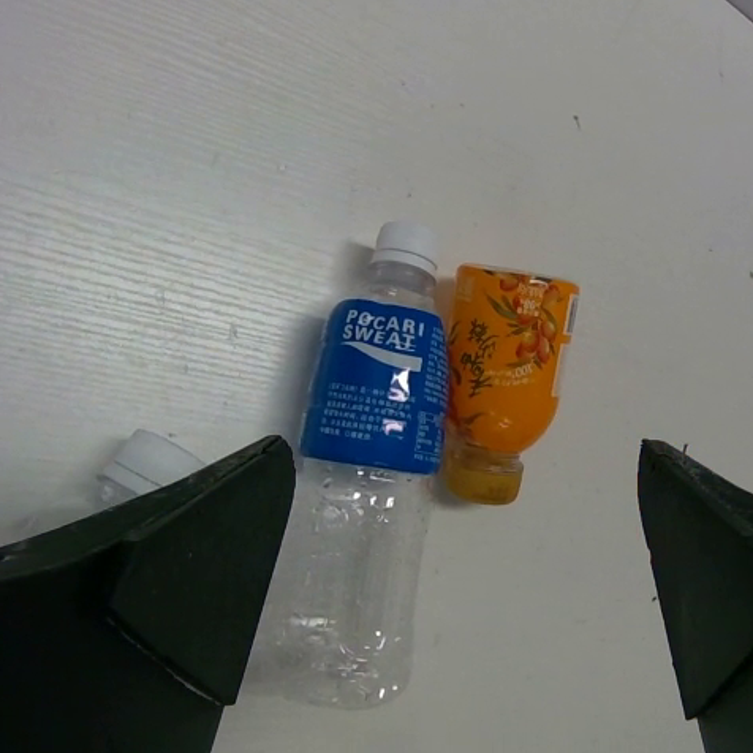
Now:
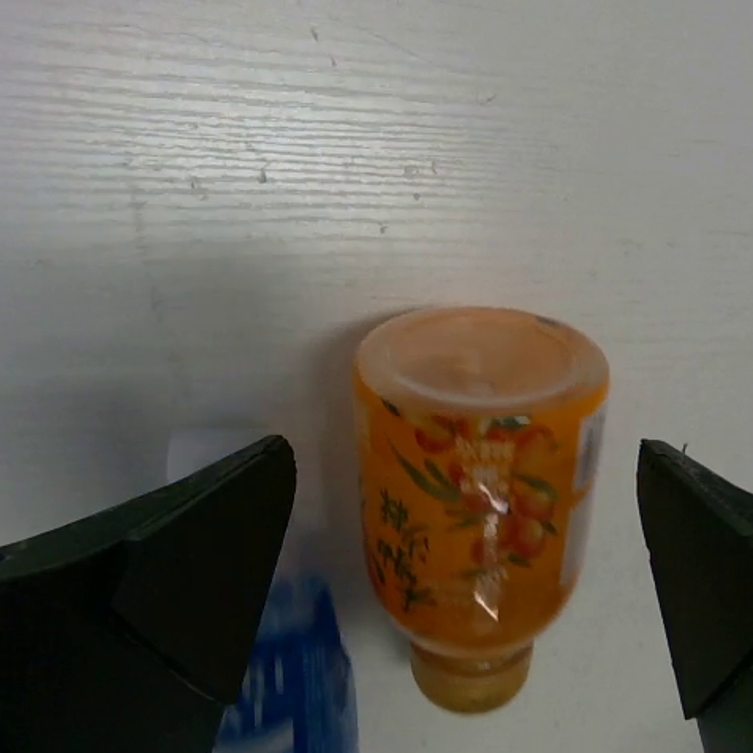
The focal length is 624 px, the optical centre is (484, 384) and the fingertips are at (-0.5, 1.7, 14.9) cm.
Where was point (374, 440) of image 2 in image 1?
[473, 294]
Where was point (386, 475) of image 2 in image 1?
[476, 312]
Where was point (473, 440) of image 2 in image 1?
[527, 285]
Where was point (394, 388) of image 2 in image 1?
[490, 265]
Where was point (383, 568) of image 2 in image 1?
[462, 372]
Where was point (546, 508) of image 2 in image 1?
[552, 335]
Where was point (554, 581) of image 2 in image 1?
[549, 391]
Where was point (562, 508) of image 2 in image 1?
[558, 340]
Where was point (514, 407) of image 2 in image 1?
[545, 277]
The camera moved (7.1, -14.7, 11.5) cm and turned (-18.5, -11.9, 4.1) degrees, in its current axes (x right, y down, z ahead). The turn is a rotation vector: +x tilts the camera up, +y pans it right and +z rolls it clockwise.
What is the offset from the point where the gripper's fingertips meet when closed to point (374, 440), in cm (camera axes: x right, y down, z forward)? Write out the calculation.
Match in image 1: (473, 294)
Lens distortion: small
Without the rotation = (473, 294) rotated by (18.5, 11.9, -4.1) degrees = (596, 62)
Disparity in y = 62 − 440 = -378 px
Pixels from centre = 62 − 384 = -322 px
Depth = (focal length × move down − pixels from centre × move ahead) ÷ disparity = (624 × (-14.7) − (-322) × 11.5) ÷ (-378) = (-9172.8 − (-3703)) ÷ (-378) = -5469.8 ÷ (-378) = 14.5 cm
Right of the camera = (x − centre x) × depth ÷ focal length = (374 − 484) × 14.5 ÷ 624 = -2.6 cm
Down from the camera = (y − centre y) × depth ÷ focal length = (440 − 384) × 14.5 ÷ 624 = 1.3 cm
From the fingertips = (right, down, depth) − fingertips = (-2.6, 1.3, 14.5) − (-0.5, 1.7, 14.9) = (-2.1, -0.4, -0.4) cm
Would closing now pinch that exact spot? maybe
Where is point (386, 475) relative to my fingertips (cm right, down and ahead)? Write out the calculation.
Match in image 1: (476, 312)
Lens distortion: small
Without the rotation = (476, 312) rotated by (18.5, 11.9, -4.1) degrees = (600, 84)
Disparity in y = 84 − 475 = -391 px
Pixels from centre = 84 − 384 = -300 px
Depth = (focal length × move down − pixels from centre × move ahead) ÷ disparity = (624 × (-14.7) − (-300) × 11.5) ÷ (-391) = (-9172.8 − (-3450)) ÷ (-391) = -5722.8 ÷ (-391) = 14.6 cm
Right of the camera = (x − centre x) × depth ÷ focal length = (386 − 484) × 14.6 ÷ 624 = -2.3 cm
Down from the camera = (y − centre y) × depth ÷ focal length = (475 − 384) × 14.6 ÷ 624 = 2.1 cm
From the fingertips = (right, down, depth) − fingertips = (-2.3, 2.1, 14.6) − (-0.5, 1.7, 14.9) = (-1.8, 0.4, -0.3) cm
Would closing now pinch that exact spot? yes
